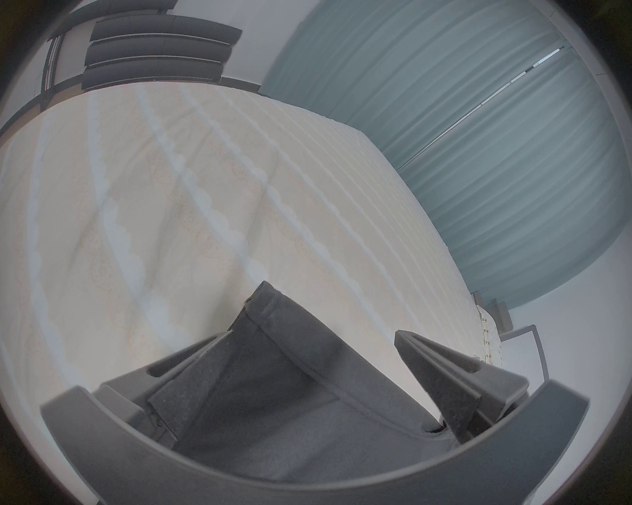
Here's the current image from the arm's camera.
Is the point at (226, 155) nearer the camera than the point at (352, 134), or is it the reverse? the point at (226, 155)
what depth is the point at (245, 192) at roughly 165 mm
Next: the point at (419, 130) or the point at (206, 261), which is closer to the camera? the point at (206, 261)
